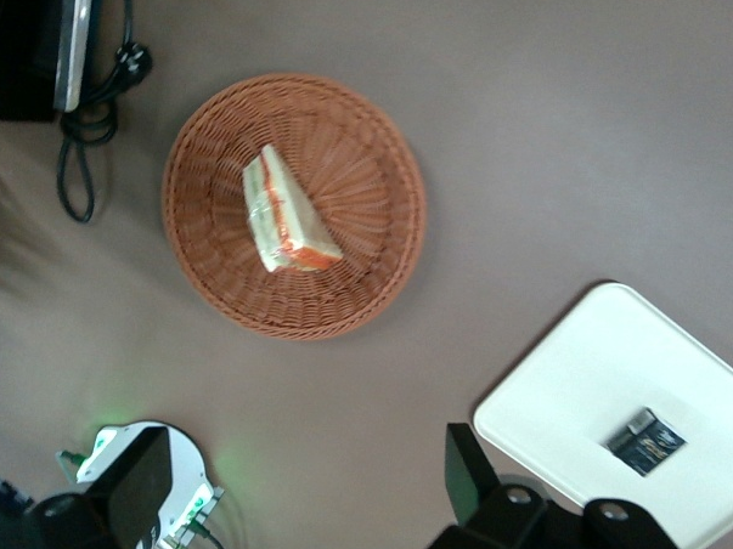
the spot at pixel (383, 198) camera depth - 0.54 m
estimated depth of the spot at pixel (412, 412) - 0.63 m
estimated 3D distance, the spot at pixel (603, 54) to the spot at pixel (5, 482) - 1.02 m
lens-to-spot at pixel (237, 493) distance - 0.70 m
